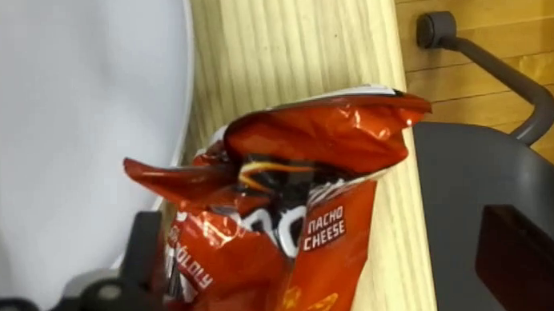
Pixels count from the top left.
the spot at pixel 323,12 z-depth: 249 mm.
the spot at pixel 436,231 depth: 628 mm.
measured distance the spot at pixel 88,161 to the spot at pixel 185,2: 76 mm.
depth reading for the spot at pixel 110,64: 228 mm.
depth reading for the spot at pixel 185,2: 217 mm.
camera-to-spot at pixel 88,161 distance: 236 mm.
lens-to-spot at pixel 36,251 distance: 239 mm.
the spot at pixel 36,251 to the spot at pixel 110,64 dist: 86 mm.
